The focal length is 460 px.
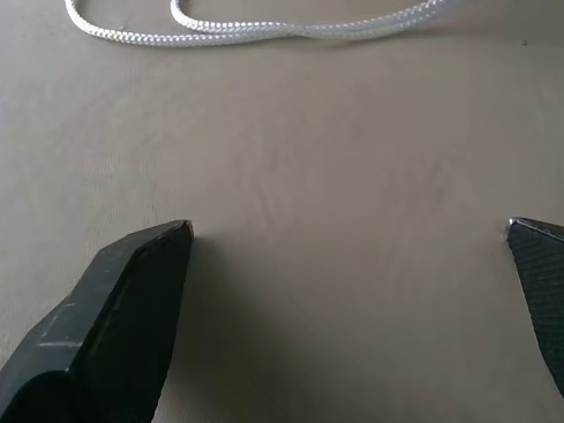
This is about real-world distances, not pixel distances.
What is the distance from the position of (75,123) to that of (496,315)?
0.117 metres

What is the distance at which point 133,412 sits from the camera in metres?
0.069

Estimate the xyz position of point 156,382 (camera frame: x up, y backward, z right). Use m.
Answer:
(-0.029, -0.079, -0.021)

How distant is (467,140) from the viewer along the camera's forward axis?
0.114 m

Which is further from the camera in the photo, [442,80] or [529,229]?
[442,80]

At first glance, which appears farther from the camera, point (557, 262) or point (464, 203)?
point (464, 203)

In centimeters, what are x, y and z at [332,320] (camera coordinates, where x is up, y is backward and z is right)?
(-2.2, -9.2, 1.0)

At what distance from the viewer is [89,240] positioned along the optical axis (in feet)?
0.348

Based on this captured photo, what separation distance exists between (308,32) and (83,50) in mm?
72

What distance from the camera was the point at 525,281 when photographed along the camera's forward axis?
91mm

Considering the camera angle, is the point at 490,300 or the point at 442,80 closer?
the point at 490,300

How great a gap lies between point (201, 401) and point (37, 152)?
0.268 ft

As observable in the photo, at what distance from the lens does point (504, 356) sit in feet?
0.280

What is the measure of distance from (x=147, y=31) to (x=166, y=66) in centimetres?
2.0

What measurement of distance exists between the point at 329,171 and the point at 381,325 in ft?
0.133

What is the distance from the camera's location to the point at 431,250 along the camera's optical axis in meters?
0.098

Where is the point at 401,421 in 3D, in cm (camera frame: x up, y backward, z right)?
(-3.8, -8.0, 2.1)

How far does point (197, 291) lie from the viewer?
97 mm

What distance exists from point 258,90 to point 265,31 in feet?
0.078

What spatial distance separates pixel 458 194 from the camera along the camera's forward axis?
106 mm

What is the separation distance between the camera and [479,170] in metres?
0.109
